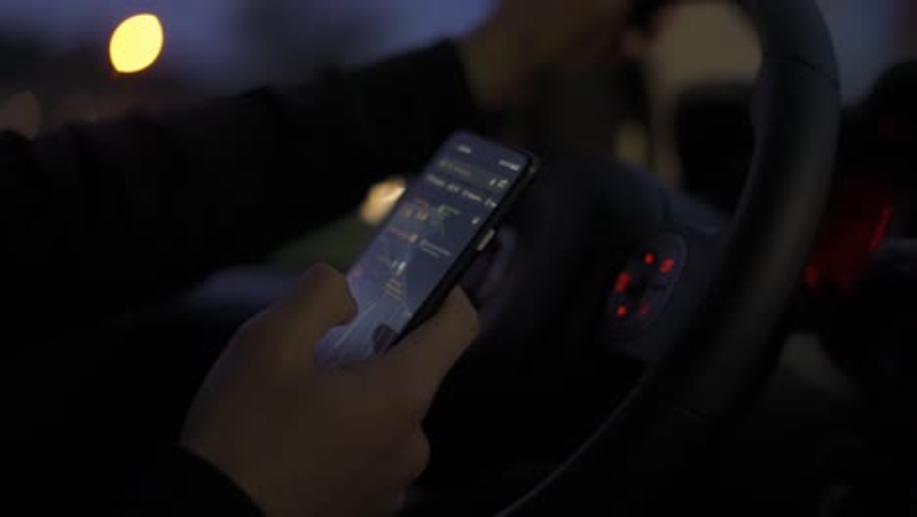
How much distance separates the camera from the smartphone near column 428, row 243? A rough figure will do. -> 0.87 meters
